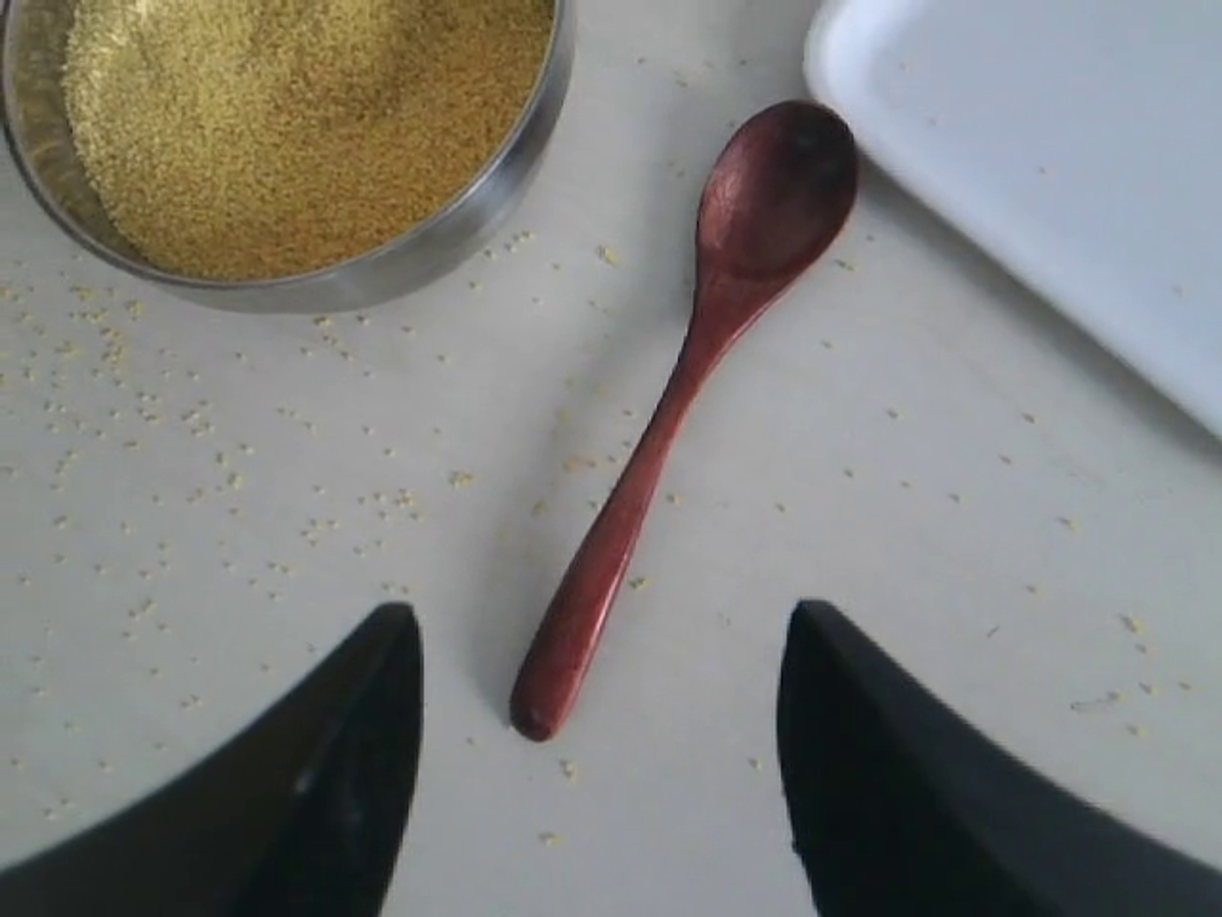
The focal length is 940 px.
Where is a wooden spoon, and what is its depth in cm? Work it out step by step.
Location: (778, 195)
Edges: (514, 724), (823, 107)
Span in the image = sqrt((823 - 514)**2 + (724 - 107)**2) = 690 px
Real span ~ 18.1 cm
Depth = focal length * real span / span in the image = 940 * 18.1 / 690 = 24.7 cm
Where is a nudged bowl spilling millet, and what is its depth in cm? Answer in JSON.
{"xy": [260, 138], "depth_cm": 24.2}
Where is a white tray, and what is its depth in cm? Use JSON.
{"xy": [1054, 125], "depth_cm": 26.1}
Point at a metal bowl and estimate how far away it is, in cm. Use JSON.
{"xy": [430, 249], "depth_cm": 21.8}
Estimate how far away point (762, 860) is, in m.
0.230
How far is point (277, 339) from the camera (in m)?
0.276
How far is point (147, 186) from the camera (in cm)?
23.8
